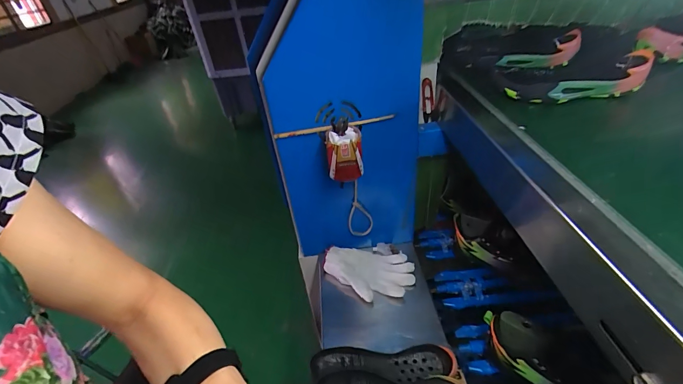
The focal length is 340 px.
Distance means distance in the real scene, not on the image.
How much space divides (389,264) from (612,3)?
2.085 feet

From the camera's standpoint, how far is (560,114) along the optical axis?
549 millimetres

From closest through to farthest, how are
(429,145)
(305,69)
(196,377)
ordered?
(196,377)
(429,145)
(305,69)

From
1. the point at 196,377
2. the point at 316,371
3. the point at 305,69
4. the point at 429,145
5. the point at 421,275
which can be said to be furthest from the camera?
the point at 305,69

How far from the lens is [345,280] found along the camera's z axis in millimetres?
749

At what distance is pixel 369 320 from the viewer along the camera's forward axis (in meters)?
0.97

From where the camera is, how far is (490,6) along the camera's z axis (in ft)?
1.90

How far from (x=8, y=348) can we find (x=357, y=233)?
26.98 inches

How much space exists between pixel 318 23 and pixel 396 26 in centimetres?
34.2

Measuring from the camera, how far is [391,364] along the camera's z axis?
0.58 m

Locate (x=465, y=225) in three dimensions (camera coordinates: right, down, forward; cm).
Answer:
(29.0, 7.7, 78.3)

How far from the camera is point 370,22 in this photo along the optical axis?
29.97 inches

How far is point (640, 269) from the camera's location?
0.28 m

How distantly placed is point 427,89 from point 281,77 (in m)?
0.84

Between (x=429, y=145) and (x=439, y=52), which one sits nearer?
(x=439, y=52)

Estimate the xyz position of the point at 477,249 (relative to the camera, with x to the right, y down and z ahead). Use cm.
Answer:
(31.1, 13.2, 77.0)

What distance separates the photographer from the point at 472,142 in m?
0.53

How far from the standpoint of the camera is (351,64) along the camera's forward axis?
0.98 metres

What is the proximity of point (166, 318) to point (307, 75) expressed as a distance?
3.287 ft

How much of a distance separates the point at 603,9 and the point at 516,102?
24.7cm

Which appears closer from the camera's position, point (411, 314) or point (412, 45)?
point (412, 45)

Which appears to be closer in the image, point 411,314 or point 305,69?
point 411,314

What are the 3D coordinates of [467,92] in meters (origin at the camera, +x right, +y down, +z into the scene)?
(0.226, -0.179, 0.604)
